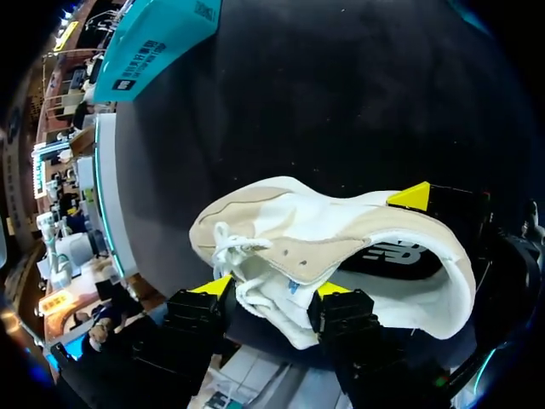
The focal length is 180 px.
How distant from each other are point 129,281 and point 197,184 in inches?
66.64

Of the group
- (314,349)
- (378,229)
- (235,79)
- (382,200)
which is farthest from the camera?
(314,349)

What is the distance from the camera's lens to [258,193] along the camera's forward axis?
0.174 metres

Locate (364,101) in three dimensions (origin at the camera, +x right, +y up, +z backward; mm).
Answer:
(92, 106, -138)

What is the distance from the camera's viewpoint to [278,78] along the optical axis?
17.0cm

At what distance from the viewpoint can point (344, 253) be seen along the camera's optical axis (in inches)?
3.50

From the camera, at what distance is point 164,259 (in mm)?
401

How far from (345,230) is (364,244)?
17 mm

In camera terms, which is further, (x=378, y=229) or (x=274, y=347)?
(x=274, y=347)

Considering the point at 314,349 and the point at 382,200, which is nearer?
the point at 382,200

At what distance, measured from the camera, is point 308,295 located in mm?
92

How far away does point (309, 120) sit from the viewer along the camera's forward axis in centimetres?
16.9

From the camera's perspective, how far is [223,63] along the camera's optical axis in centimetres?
19.3

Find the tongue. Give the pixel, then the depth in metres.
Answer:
[281, 298], 0.108 metres

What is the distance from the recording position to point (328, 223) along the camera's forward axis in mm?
114

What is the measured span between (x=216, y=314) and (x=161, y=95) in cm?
40.7

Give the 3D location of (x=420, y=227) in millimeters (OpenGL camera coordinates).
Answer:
(90, -12, -81)

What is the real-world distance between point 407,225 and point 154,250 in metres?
0.547
